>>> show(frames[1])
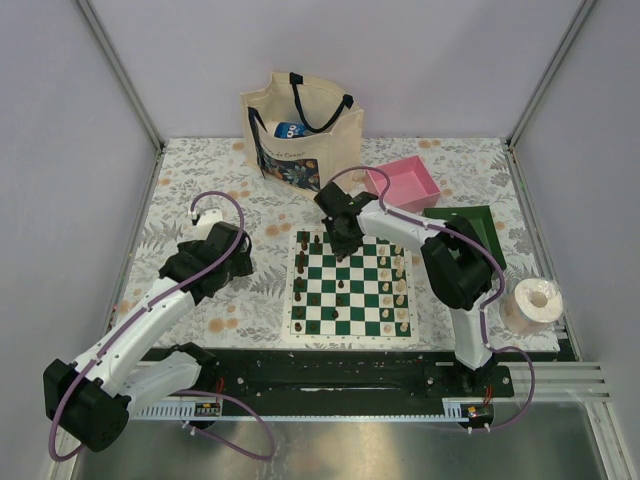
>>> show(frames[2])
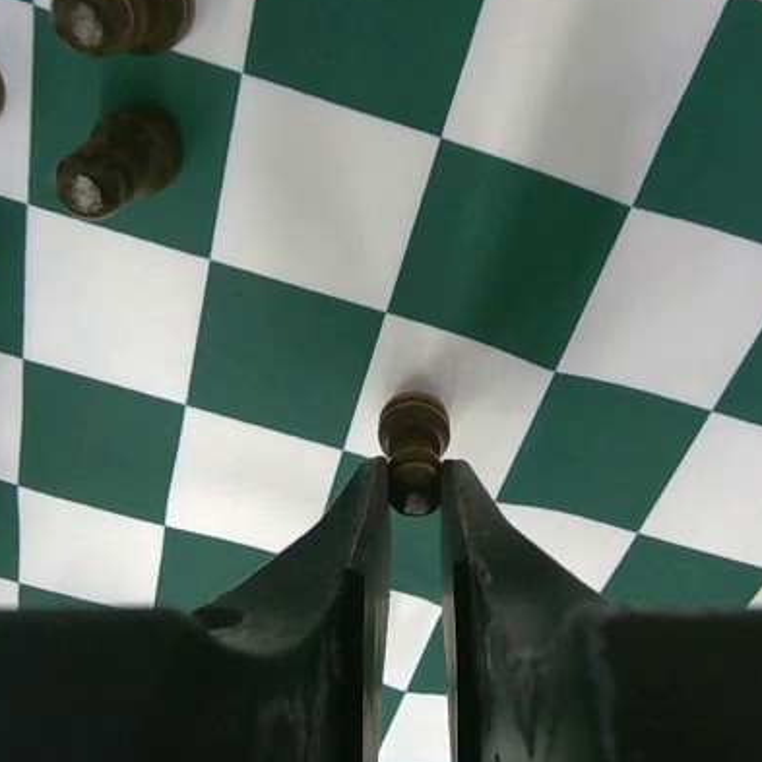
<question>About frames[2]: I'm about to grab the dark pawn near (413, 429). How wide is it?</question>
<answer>0.012 meters.</answer>
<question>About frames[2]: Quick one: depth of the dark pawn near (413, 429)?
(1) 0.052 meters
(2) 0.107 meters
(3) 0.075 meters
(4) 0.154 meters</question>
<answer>(4) 0.154 meters</answer>
